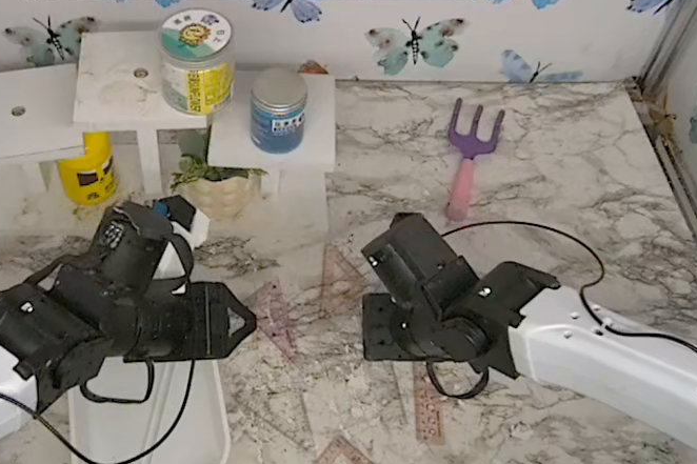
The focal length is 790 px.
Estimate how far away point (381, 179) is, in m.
1.119
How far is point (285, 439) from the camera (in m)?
0.888
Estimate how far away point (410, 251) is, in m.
0.675
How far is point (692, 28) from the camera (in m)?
1.163
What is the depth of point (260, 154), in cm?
93.9
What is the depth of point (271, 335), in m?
0.968
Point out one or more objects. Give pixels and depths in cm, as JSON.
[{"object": "green lid jar", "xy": [198, 49], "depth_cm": 83.4}, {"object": "purple garden fork", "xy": [472, 144], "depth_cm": 116.1}, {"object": "clear triangle ruler", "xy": [289, 410], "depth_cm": 90.9}, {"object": "white stepped display stand", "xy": [12, 126], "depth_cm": 97.6}, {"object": "blue can", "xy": [278, 98], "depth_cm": 88.7}]
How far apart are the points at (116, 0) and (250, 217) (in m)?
0.379
